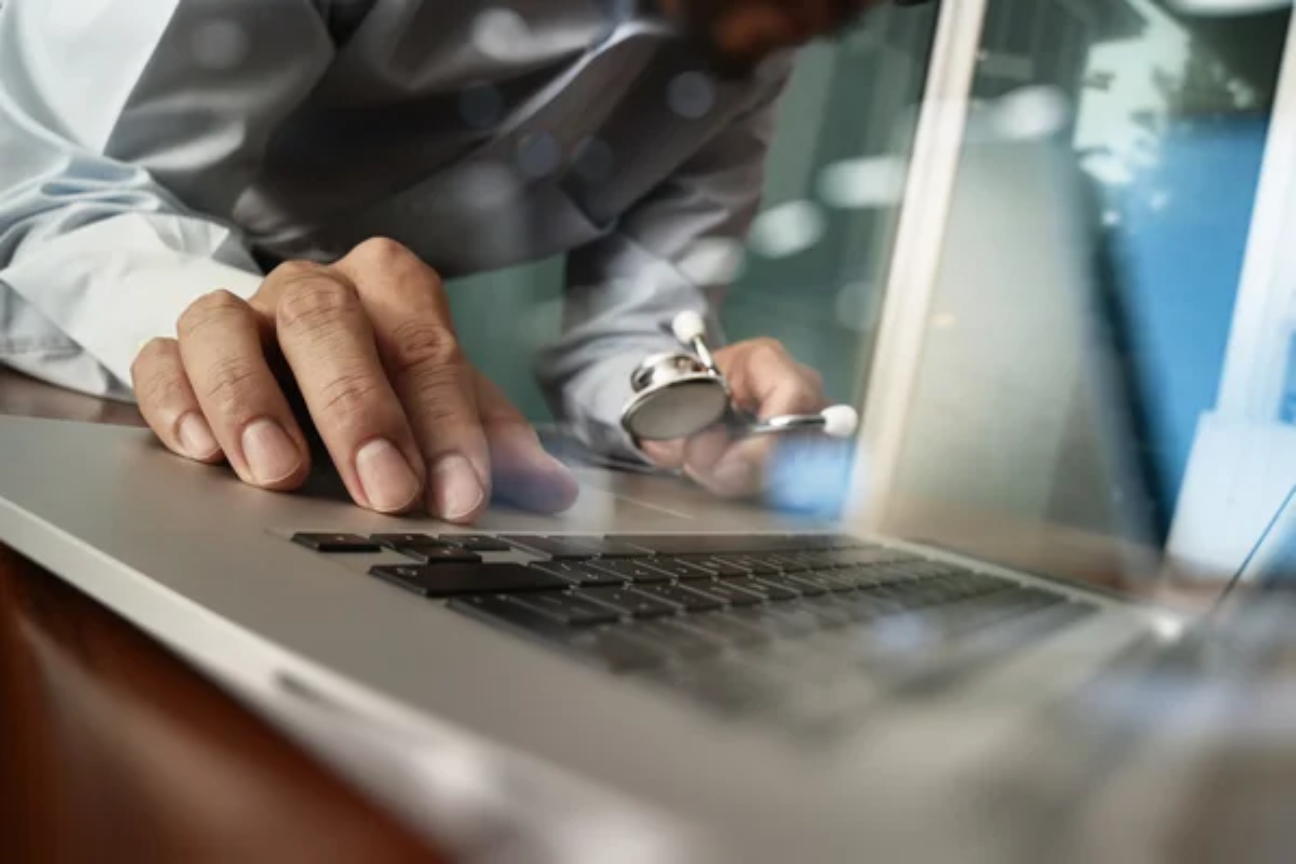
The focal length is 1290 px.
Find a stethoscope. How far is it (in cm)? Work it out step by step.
Location: (707, 398)
Endpoints: (631, 381), (856, 428)
Size in pixels = √((856 − 631)² + (428 − 381)²) = 230 px
Actual size ≈ 11.4 cm
Depth = focal length × actual size ÷ size in pixels = 1290 × 11.4 ÷ 230 = 63.9 cm
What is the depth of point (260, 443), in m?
0.398
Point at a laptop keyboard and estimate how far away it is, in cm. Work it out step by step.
Location: (735, 612)
Endpoints: (294, 541), (1091, 612)
Size in pixels = √((1091 − 294)² + (612 − 541)²) = 800 px
Actual size ≈ 20.6 cm
Depth = focal length × actual size ÷ size in pixels = 1290 × 20.6 ÷ 800 = 33.2 cm
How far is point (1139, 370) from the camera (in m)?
0.878
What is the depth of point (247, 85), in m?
0.601
